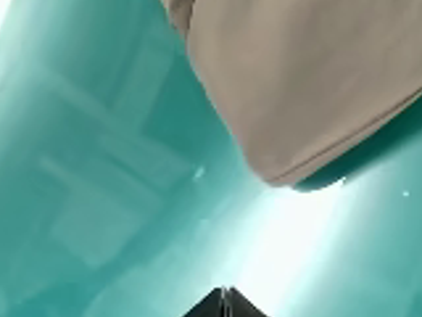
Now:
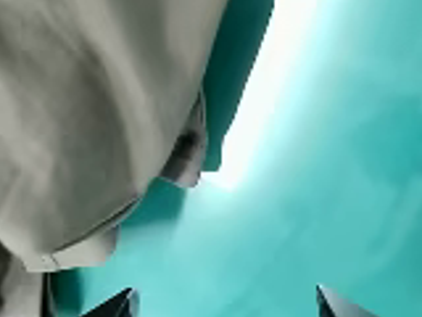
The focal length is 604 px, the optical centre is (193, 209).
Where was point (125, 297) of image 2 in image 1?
on the gripper
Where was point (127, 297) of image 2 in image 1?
on the gripper
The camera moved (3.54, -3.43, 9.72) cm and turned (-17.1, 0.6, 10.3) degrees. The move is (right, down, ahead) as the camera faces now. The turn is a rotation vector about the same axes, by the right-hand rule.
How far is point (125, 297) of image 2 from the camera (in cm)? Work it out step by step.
In image 1: it moves with the camera, so can't triangulate
Depth by eye ≈ 15.7 cm
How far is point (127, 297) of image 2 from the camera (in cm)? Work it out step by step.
In image 1: it moves with the camera, so can't triangulate
Depth by eye ≈ 15.6 cm
